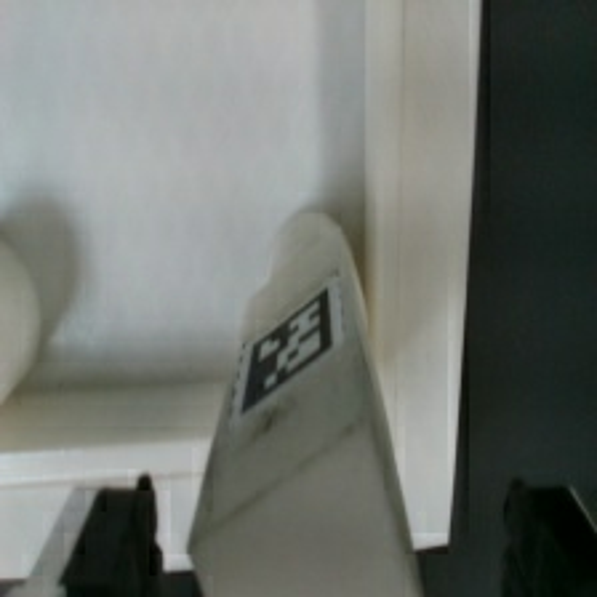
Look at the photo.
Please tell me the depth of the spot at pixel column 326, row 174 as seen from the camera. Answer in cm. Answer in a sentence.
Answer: The distance from the camera to the spot at pixel column 326, row 174 is 14.3 centimetres.
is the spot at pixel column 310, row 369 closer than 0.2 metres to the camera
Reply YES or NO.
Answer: YES
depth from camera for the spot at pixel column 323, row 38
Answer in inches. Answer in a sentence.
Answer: Measured from the camera, the spot at pixel column 323, row 38 is 5.3 inches away.
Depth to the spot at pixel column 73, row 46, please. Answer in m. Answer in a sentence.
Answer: The camera sees the spot at pixel column 73, row 46 at a depth of 0.135 metres.
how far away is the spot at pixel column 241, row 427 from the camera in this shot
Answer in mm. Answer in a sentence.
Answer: From where the picture was taken, the spot at pixel column 241, row 427 is about 79 millimetres away.
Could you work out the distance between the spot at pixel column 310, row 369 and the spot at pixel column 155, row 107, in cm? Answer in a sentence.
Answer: Measured in 3D, the distance from the spot at pixel column 310, row 369 to the spot at pixel column 155, row 107 is 8.8 centimetres.
